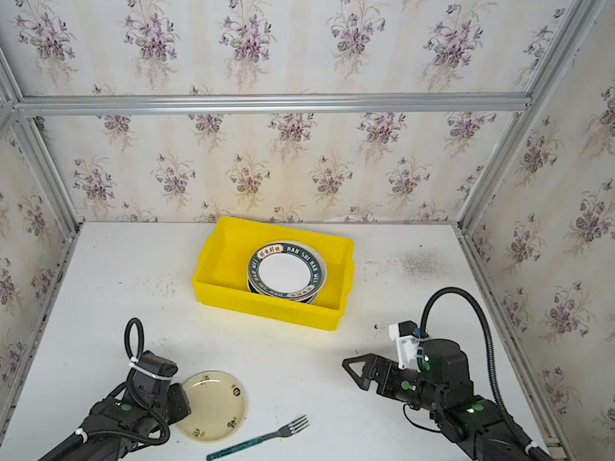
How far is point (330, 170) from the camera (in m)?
1.18
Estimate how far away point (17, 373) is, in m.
0.97
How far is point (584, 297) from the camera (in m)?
0.87
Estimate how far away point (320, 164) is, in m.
1.17
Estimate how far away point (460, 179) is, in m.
1.19
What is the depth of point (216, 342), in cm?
98.1
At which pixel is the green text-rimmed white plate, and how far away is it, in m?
(296, 271), 1.051 m
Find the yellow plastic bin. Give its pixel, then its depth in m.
(220, 279), 1.119 m
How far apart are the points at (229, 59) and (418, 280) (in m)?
0.73
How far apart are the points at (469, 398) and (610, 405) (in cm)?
37.2
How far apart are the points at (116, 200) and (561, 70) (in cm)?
115.4
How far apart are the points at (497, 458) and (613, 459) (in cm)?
43.9
